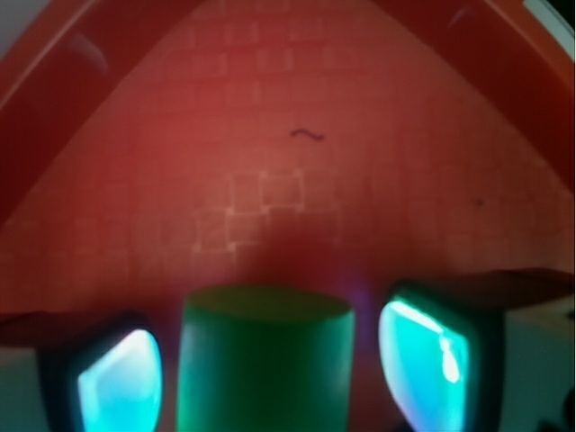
Pixel column 193, row 160 appears at a camera distance of 8 cm.
Pixel column 227, row 41 is at a depth of 8 cm.
The distance from the camera to pixel column 418, row 28 is 7 cm.
The distance of pixel column 383, row 29 from pixel column 227, row 41 is about 4 cm.
Taking depth into account, pixel column 418, row 28 and pixel column 364, row 260 are 6 cm apart.
A string stretched from pixel column 193, row 160 to pixel column 177, row 245 would measure 2 cm.
